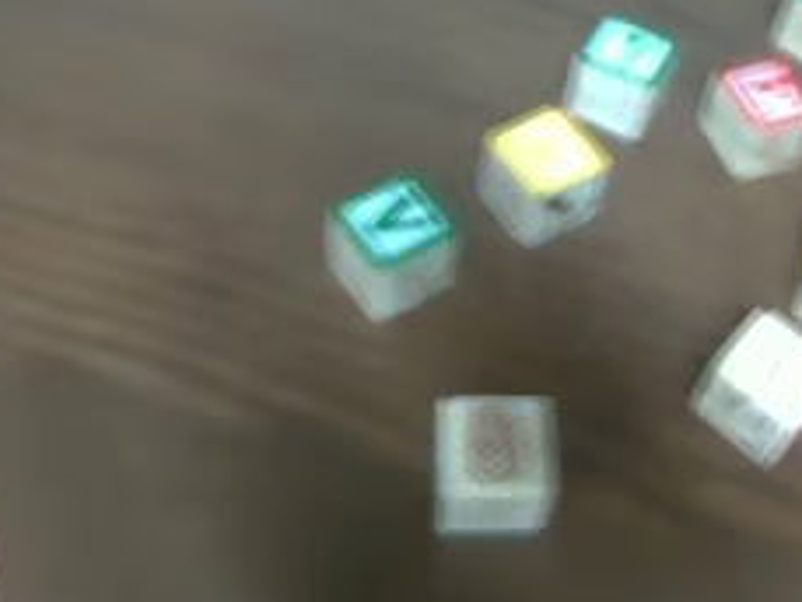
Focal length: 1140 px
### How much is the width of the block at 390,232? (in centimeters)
4.4

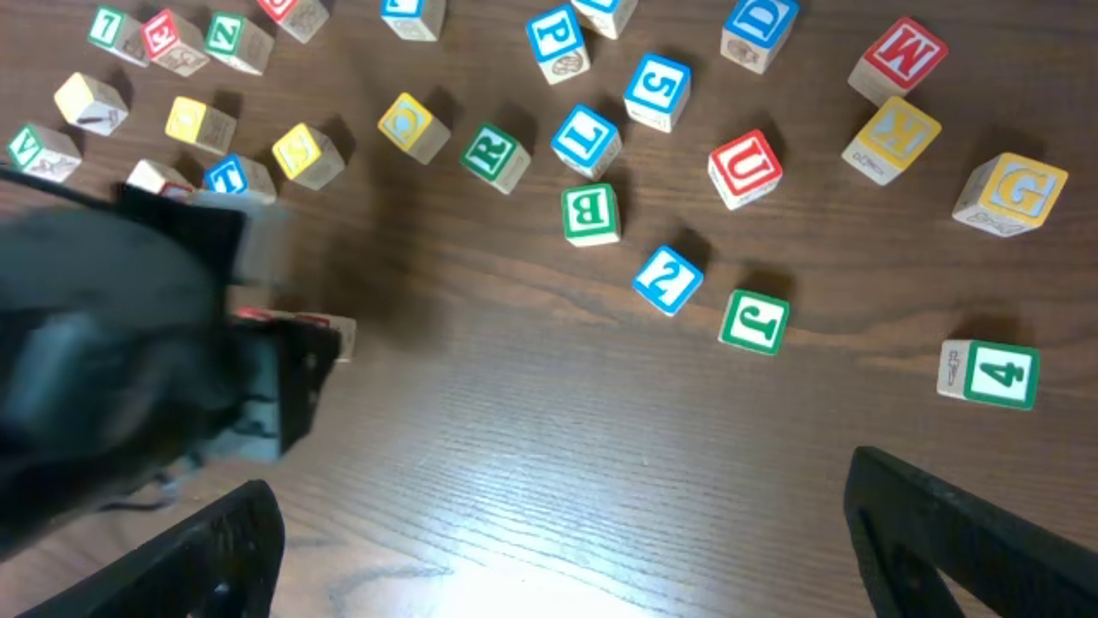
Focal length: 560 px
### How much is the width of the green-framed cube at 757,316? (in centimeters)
3.1

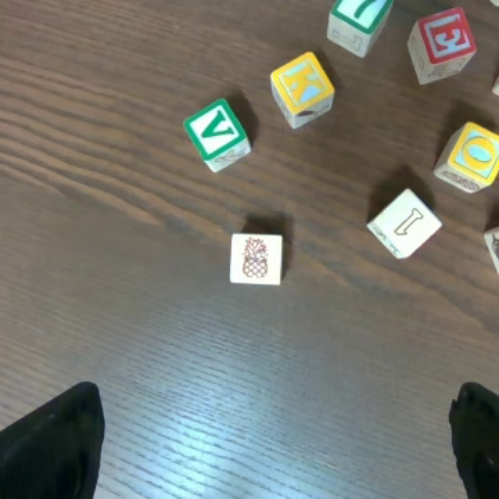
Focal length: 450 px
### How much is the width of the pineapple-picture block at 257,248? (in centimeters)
3.1

